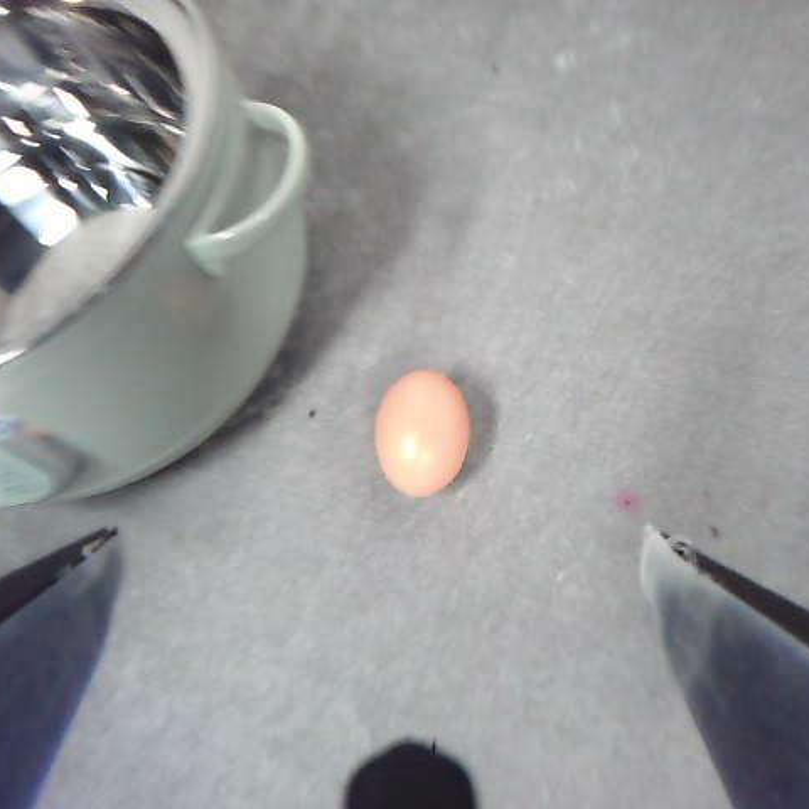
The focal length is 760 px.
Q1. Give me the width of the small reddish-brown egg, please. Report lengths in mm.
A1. 43 mm

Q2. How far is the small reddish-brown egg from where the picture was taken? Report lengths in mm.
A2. 329 mm

